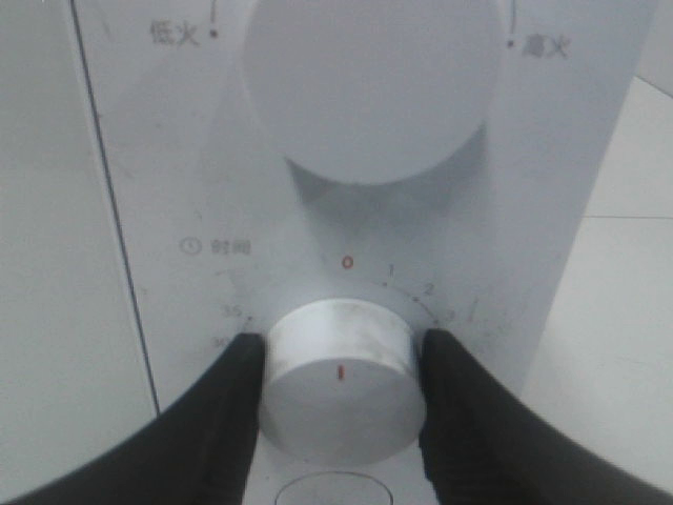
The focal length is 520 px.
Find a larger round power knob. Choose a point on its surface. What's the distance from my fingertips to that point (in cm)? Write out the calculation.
Where the fingertips would meet: pixel (337, 369), depth ≈ 12.0 cm
Larger round power knob: pixel (368, 85), depth ≈ 7.4 cm
Forward = object depth - fingertip depth = 7.4 - 12.0 = -4.6 cm
Right of the fingertips ≈ 0.4 cm
Down from the fingertips ≈ -5.2 cm
Total distance = sqrt(forward^2 + right^2 + down^2) = sqrt((-4.6)^2 + 0.4^2 + (-5.2)^2) = 7.0 cm
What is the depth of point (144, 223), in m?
0.105
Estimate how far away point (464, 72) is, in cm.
7.4
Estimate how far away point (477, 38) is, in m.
0.071
